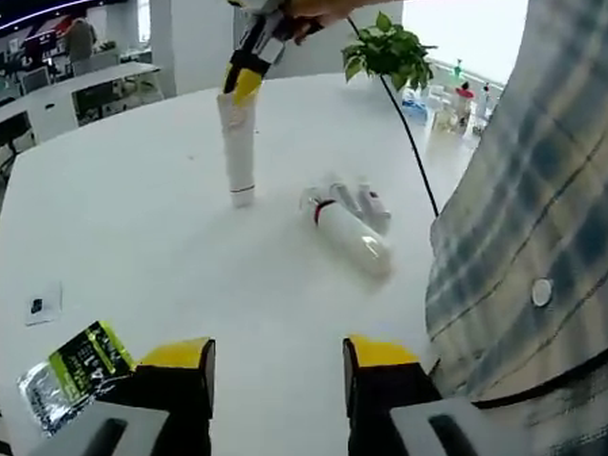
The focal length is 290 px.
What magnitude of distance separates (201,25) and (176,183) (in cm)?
248.4

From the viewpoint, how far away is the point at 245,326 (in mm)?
297

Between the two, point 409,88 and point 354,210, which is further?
point 409,88

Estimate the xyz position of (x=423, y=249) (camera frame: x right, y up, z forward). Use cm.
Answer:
(18.4, -3.5, 41.5)

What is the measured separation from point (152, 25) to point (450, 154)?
2.99m

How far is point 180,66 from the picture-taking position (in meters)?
2.18

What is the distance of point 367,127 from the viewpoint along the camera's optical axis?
800 millimetres

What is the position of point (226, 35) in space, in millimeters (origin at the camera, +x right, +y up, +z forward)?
(-729, 1912, 2304)

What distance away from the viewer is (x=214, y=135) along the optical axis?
2.225ft

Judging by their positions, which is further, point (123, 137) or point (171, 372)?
point (123, 137)

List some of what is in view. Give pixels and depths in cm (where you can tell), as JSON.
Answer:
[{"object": "bright window", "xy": [474, 22]}, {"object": "large white table", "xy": [141, 233], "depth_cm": 38.7}, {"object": "leafy green potted plant", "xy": [387, 49], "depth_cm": 87.0}]

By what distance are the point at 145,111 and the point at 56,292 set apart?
2.629 feet

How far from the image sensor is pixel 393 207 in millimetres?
492

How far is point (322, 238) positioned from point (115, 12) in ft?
21.17

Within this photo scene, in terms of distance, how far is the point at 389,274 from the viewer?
0.38 metres

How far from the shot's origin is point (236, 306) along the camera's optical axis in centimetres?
31.5

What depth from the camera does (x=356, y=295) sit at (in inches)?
13.54

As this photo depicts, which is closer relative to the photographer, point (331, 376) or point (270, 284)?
point (331, 376)
